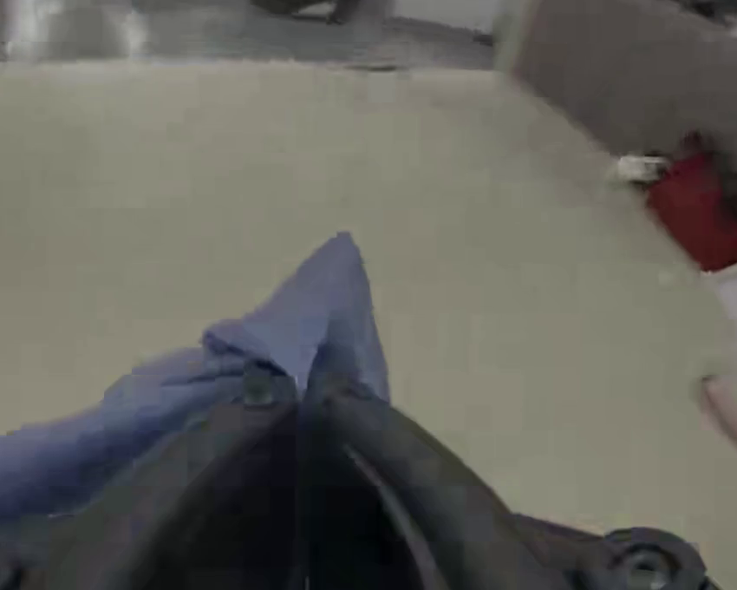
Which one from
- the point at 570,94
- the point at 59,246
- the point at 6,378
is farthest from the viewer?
the point at 570,94

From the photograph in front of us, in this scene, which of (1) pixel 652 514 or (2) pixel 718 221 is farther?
(2) pixel 718 221

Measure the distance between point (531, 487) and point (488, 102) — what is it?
2.876 feet

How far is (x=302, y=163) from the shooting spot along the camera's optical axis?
666 millimetres

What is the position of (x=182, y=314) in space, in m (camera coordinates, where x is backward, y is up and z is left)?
(-0.442, -0.023, 0.170)

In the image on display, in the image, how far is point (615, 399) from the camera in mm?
515

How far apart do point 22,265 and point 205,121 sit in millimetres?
373

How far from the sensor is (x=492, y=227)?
68.1 centimetres

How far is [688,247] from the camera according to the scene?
766 mm

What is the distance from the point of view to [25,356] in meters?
0.35

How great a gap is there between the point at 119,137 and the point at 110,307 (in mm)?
305

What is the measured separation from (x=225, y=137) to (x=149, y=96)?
16.8cm

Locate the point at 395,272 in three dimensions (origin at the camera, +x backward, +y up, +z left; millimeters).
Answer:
(-565, 24, -31)

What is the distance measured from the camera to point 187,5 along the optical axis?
2282 mm

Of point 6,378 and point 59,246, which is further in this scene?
point 59,246

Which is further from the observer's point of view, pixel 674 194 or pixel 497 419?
pixel 674 194

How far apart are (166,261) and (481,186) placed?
49.3 centimetres

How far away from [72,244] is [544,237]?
0.62 meters

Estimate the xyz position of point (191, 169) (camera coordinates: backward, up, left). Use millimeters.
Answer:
(-588, 155, 227)

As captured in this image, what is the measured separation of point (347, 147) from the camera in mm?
730

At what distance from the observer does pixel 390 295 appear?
537 mm

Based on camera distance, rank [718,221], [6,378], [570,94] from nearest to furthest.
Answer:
[6,378] → [718,221] → [570,94]

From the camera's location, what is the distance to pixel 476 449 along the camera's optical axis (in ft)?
1.42
